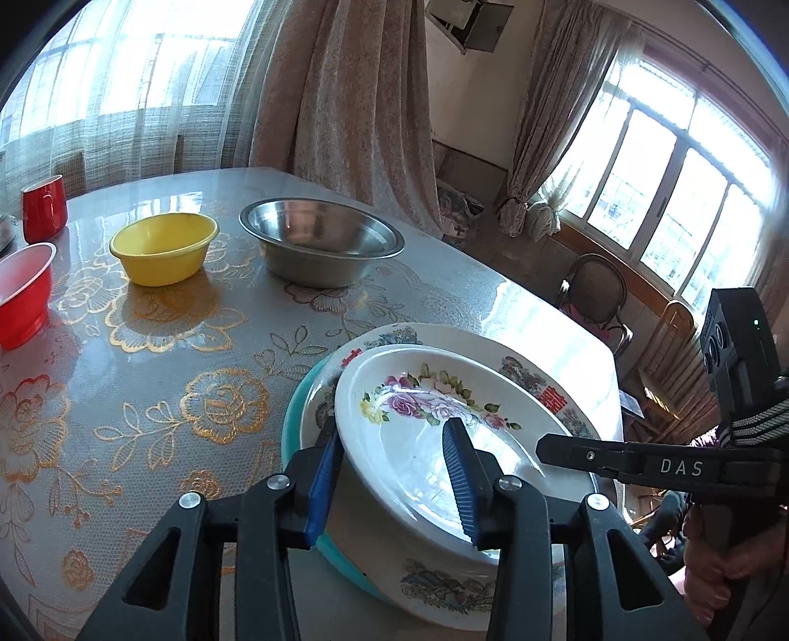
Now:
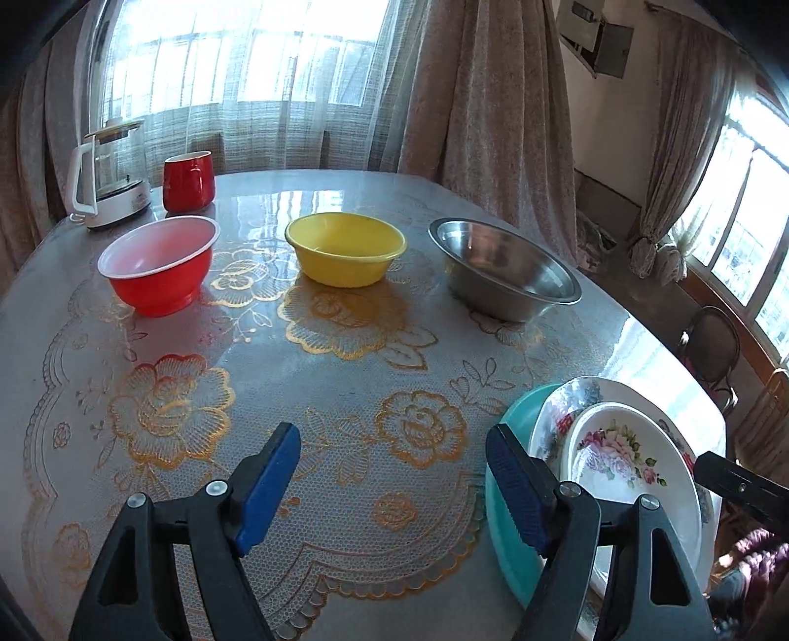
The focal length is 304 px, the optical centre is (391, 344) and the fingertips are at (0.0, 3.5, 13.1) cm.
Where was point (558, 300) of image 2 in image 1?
[378, 255]
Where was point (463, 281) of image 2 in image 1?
[275, 258]
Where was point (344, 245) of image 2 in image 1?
[163, 245]
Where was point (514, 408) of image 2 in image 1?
[314, 370]
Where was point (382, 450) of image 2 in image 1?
[186, 431]
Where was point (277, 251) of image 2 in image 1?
[112, 263]
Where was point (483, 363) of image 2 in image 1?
[293, 332]
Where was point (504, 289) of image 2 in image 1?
[315, 257]
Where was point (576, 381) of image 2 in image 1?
[381, 330]
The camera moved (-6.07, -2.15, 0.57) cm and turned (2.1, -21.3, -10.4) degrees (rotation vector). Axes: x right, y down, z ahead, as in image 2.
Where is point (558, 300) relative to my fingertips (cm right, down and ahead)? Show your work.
Match in image 1: (378, 255)
Lens distortion: too large to triangulate
Estimated depth ≈ 23.8 cm
Right of the camera ≈ 14.8 cm
Down from the camera ≈ -3.9 cm
From the fingertips = (right, down, depth) - fingertips = (14.8, -3.9, 23.8) - (0.0, 3.5, 13.1) = (14.8, -7.4, 10.7) cm
Is that point where the fingertips would close? no
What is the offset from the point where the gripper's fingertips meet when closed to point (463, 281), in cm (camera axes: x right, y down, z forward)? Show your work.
Match in image 1: (275, 258)
Lens distortion: too large to triangulate
Estimated depth ≈ 27.1 cm
Right of the camera ≈ 6.7 cm
Down from the camera ≈ -5.8 cm
From the fingertips = (right, down, depth) - fingertips = (6.7, -5.8, 27.1) - (0.0, 3.5, 13.1) = (6.7, -9.3, 14.0) cm
Is that point where the fingertips would close? no
